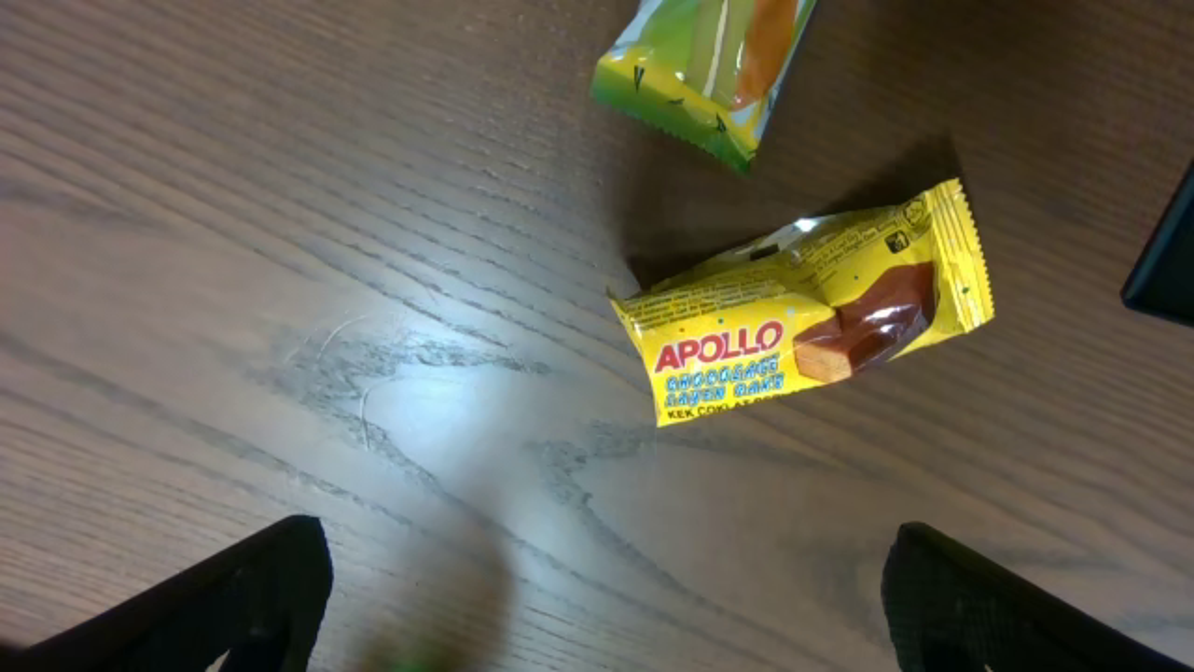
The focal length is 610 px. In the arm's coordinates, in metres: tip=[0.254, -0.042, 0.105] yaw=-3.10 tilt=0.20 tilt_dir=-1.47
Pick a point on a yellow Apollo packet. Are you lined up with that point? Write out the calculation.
Yellow Apollo packet: pixel (803, 325)
Where the gripper would land: (603, 349)
Offset right in the picture ≈ 0.060 m
Offset up in the picture ≈ 0.016 m
Picture right, in the arm's axes = (cos(yaw), sin(yaw)) = (cos(-3.10), sin(-3.10)) = (-0.999, -0.042)
Picture up, in the arm's axes = (-sin(yaw), cos(yaw)) = (0.042, -0.999)
Move = offset right * picture right + offset up * picture up = 0.060 * (-0.999, -0.042) + 0.016 * (0.042, -0.999) = (-0.059, -0.019) m
New position = tip + move = (0.254, -0.042) + (-0.059, -0.019) = (0.195, -0.061) m
Distance to move = sqrt((-0.059)^2 + (-0.019)^2) = 0.062 m
Lined up (within 0.02 m)? 0.062 >= 0.02, so no
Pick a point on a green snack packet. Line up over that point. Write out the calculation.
Green snack packet: pixel (709, 58)
Where the gripper would land: (603, 349)
Offset right in the picture ≈ 0.028 m
Offset up in the picture ≈ 0.089 m
Picture right, in the arm's axes = (cos(yaw), sin(yaw)) = (cos(-3.10), sin(-3.10)) = (-0.999, -0.042)
Picture up, in the arm's axes = (-sin(yaw), cos(yaw)) = (0.042, -0.999)
Move = offset right * picture right + offset up * picture up = 0.028 * (-0.999, -0.042) + 0.089 * (0.042, -0.999) = (-0.024, -0.090) m
New position = tip + move = (0.254, -0.042) + (-0.024, -0.090) = (0.230, -0.132) m
Distance to move = sqrt((-0.024)^2 + (-0.090)^2) = 0.093 m
Lined up before the move (within 0.02 m)? 0.093 >= 0.02, so no
